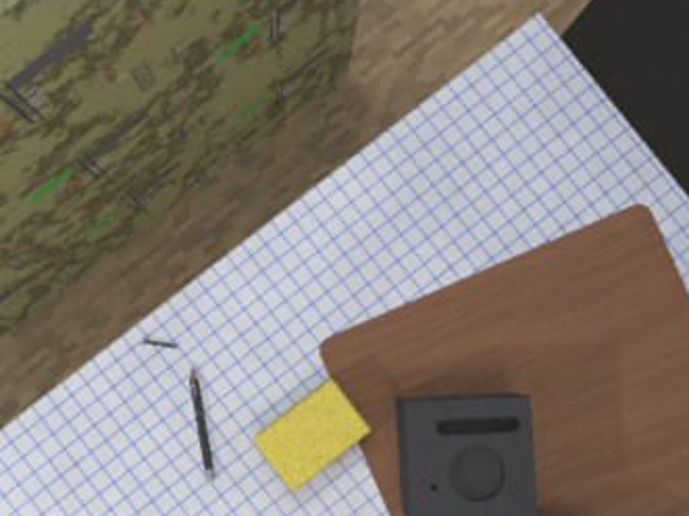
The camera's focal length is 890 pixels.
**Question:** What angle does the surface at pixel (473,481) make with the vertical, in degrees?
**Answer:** 90 degrees

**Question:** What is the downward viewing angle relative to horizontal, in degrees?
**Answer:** 83 degrees

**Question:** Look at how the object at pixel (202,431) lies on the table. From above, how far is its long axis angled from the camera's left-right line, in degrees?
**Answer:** 80 degrees

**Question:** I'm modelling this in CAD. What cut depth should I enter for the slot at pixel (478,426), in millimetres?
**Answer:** 18 mm

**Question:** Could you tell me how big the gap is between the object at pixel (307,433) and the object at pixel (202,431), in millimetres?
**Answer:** 42 mm

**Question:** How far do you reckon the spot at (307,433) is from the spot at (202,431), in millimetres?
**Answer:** 100 mm

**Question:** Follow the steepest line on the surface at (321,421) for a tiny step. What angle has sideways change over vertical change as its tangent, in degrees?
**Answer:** 90 degrees

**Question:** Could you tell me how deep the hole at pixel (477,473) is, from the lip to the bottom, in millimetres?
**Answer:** 10 mm

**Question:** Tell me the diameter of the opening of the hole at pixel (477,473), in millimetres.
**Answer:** 47 mm

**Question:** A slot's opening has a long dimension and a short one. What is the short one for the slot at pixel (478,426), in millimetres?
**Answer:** 13 mm

